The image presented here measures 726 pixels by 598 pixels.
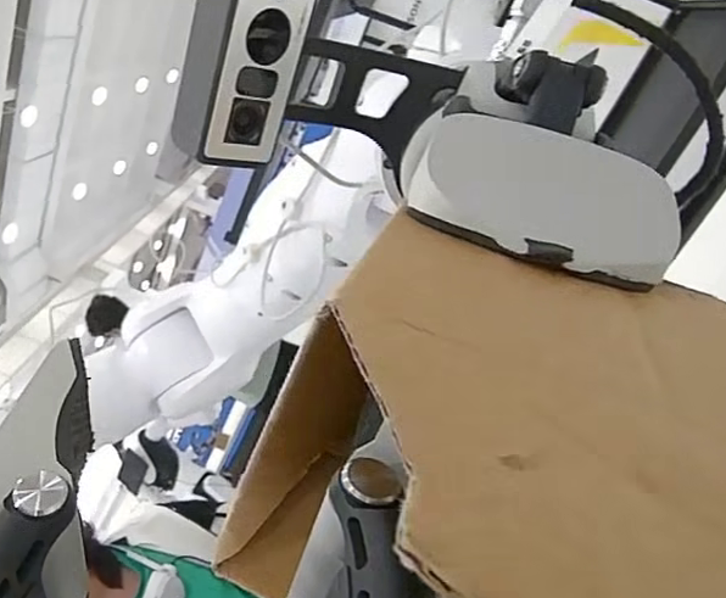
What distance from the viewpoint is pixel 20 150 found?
4.562m

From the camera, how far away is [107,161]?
19.588ft

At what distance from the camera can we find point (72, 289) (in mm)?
5868

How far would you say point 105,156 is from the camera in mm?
5921
